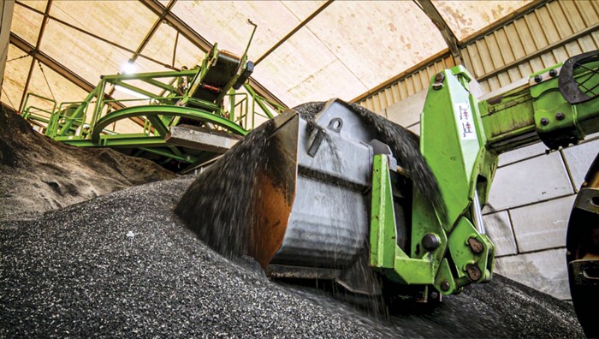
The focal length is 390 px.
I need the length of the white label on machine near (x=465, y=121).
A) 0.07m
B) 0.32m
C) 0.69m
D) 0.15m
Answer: B) 0.32m
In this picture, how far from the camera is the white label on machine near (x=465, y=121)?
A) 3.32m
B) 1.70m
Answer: A) 3.32m
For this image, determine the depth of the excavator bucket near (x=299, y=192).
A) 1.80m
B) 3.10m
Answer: B) 3.10m
